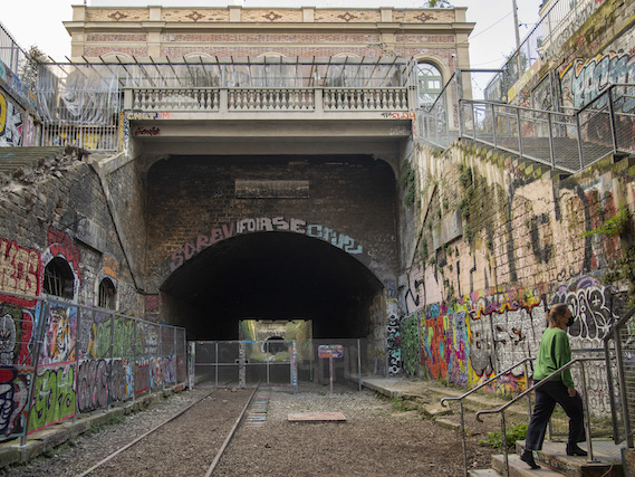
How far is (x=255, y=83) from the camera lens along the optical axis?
746 inches

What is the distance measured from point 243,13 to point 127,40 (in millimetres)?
5651

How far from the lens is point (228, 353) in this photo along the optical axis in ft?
64.9

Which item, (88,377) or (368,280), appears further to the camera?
(368,280)

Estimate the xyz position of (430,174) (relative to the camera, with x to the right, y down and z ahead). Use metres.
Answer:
(3.21, -1.81, 15.79)

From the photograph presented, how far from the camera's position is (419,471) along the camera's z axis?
6.50 meters

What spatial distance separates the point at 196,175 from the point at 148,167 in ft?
5.98

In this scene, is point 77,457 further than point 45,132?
No

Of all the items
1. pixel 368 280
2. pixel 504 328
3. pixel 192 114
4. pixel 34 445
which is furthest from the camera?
pixel 368 280

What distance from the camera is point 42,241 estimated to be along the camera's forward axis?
1132cm

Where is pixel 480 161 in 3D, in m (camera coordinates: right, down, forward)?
(3.54, -1.67, 12.01)

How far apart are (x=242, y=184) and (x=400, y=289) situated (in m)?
6.73

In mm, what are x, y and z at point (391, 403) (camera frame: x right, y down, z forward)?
(1763, 3954, 13257)

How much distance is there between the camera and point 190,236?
19.4 metres

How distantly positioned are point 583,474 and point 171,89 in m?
16.4

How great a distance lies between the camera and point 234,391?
17.9 meters

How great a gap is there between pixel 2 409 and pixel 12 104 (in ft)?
37.7

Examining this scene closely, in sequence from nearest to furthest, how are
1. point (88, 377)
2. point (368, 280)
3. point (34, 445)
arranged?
point (34, 445)
point (88, 377)
point (368, 280)

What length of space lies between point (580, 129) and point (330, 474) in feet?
19.5

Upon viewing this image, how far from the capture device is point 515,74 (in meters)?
17.7

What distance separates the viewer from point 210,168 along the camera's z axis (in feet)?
65.9

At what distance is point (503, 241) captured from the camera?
36.1ft

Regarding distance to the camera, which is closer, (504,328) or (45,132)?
(504,328)
